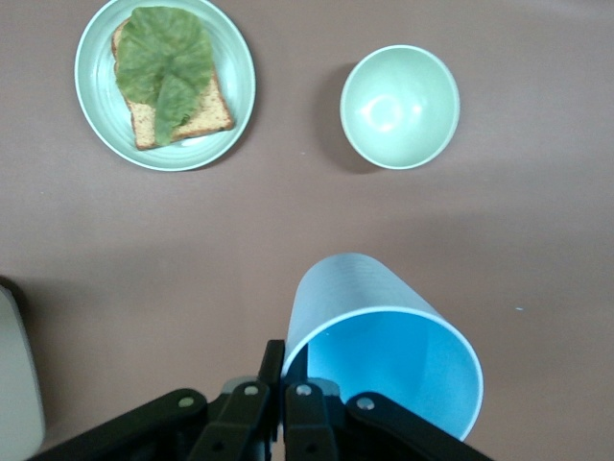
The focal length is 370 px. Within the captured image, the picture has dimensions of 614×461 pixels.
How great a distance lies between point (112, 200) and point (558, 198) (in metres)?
0.593

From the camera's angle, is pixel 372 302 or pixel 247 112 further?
pixel 247 112

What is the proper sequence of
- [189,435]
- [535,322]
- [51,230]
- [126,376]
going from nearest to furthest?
[189,435] → [51,230] → [126,376] → [535,322]

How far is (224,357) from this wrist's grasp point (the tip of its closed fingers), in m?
0.373

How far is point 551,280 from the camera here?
1.744 feet

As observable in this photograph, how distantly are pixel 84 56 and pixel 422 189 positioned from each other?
1.424 feet

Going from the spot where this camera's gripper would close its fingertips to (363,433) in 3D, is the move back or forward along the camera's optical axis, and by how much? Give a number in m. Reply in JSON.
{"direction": "back", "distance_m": 0.060}

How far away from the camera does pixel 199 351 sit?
19.73 inches

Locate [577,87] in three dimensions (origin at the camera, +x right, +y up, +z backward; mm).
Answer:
(354, 195, -489)

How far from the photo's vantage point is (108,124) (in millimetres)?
430

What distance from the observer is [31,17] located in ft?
1.371

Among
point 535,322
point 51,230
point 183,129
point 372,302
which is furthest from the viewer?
point 535,322

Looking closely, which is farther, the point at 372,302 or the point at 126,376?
the point at 126,376

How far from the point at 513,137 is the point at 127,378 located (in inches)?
24.09

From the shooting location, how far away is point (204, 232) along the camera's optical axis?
1.559 ft

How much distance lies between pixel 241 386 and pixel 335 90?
414mm

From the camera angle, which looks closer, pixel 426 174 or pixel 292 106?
pixel 292 106

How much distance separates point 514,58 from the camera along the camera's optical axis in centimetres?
47.6

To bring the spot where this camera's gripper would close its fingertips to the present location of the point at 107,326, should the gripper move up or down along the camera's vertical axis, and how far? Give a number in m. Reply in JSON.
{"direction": "down", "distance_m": 0.057}

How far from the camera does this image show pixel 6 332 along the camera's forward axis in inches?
16.98

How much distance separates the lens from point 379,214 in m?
0.493

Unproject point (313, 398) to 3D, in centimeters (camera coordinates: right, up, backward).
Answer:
(0.1, -5.0, -11.4)

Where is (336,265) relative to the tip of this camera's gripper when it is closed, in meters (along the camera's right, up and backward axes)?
(0.024, 0.046, -0.030)

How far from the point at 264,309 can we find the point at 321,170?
199 millimetres

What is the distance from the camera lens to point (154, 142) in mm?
428

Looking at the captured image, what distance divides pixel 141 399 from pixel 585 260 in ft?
2.152

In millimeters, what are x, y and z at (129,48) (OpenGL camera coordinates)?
(-201, 206, -408)
